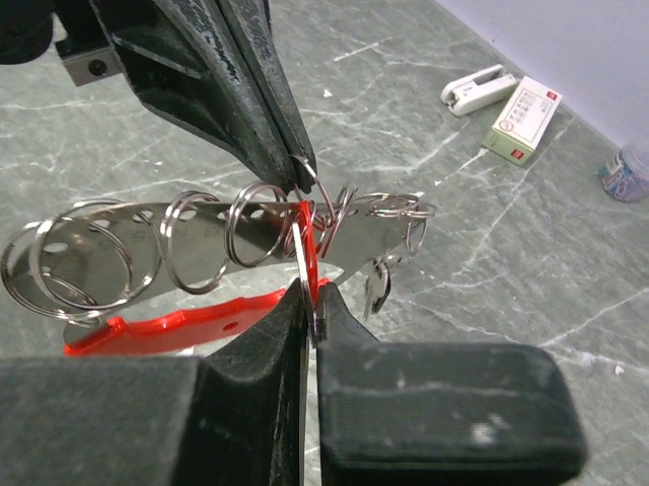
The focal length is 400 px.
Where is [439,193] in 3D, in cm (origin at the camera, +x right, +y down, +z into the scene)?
(12.2, -5.3, 45.2)

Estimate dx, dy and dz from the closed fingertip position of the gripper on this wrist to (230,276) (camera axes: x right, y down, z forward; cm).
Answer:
(-9.2, 1.8, 22.6)

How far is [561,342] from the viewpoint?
0.386 meters

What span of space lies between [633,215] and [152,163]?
22.00 inches

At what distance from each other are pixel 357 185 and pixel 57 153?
321 millimetres

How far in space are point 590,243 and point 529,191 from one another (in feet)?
0.287

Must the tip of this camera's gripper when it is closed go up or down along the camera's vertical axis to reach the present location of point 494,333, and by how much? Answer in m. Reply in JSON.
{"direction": "down", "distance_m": 0.073}

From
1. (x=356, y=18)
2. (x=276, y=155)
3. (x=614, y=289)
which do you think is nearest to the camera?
(x=276, y=155)

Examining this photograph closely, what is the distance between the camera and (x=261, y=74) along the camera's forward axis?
0.107 metres

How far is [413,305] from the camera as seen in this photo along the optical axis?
0.386 m

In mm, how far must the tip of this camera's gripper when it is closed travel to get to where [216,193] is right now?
299

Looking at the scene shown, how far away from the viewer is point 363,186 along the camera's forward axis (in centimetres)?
44.5

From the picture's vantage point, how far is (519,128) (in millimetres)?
468

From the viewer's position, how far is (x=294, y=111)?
0.360 feet

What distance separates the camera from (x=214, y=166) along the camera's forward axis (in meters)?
0.432

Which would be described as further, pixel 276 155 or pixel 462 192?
pixel 462 192

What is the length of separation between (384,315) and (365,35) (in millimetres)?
411

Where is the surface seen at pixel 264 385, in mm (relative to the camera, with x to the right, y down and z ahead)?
(-8, 16, 45)

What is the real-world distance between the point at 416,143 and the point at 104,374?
485mm

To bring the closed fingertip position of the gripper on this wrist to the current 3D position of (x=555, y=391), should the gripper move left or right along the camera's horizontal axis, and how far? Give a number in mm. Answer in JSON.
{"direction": "right", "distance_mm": 22}

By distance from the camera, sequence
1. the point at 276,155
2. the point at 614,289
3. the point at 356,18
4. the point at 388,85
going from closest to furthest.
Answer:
1. the point at 276,155
2. the point at 614,289
3. the point at 388,85
4. the point at 356,18

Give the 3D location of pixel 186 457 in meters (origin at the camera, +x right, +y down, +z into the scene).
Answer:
(-0.011, 0.017, 0.030)

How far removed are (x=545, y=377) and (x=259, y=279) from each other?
1.169 ft

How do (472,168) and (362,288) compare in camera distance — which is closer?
(362,288)

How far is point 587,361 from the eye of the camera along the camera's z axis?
38.1cm

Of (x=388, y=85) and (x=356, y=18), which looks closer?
(x=388, y=85)

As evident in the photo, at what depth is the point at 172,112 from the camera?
141 mm
